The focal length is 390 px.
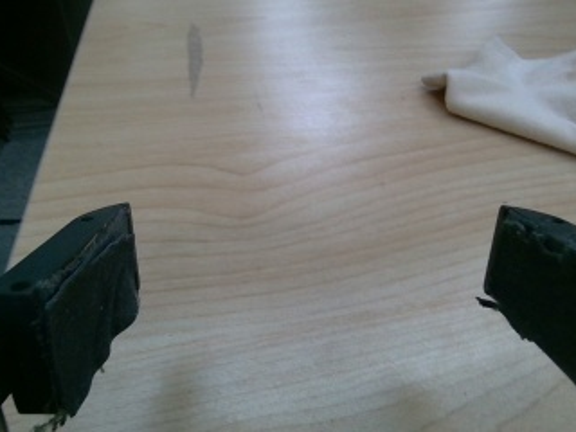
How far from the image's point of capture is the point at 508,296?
9.0 cm

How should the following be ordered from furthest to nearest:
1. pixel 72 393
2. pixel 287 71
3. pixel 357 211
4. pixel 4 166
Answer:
pixel 4 166, pixel 287 71, pixel 357 211, pixel 72 393

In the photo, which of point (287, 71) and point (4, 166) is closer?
point (287, 71)

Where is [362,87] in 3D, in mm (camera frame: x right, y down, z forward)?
(42, -72, 221)

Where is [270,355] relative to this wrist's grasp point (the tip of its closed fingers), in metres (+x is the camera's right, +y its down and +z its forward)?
(-0.011, 0.041, 0.009)

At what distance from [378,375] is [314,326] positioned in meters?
0.024

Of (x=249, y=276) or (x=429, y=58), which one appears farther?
(x=429, y=58)

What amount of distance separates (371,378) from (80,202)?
0.131 m

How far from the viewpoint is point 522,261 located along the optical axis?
0.085 metres

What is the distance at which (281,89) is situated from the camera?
21.7 centimetres

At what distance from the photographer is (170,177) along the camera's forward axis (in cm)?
17.0

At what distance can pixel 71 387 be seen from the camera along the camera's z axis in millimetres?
65

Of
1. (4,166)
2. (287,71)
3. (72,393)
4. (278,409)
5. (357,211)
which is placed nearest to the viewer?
(72,393)

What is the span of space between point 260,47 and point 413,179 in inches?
5.42

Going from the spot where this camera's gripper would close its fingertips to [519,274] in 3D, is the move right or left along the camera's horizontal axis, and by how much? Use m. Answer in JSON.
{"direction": "right", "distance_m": 0.045}

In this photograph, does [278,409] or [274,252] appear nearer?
[278,409]

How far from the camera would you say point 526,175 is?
0.178m

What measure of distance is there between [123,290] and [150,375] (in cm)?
4.6

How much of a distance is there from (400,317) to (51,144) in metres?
0.172

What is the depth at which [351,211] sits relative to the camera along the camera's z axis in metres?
0.161

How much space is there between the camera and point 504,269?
0.295ft

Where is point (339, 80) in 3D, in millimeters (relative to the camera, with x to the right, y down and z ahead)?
(29, -78, 225)

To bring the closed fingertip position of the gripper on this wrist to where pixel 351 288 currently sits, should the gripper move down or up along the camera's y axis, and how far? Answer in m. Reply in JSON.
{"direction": "down", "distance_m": 0.023}

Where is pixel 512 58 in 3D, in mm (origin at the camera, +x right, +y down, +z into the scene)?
(135, -95, 239)

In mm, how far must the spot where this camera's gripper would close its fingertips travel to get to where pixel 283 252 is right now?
37

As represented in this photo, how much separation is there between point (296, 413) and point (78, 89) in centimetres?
20.1

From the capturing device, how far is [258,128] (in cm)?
19.3
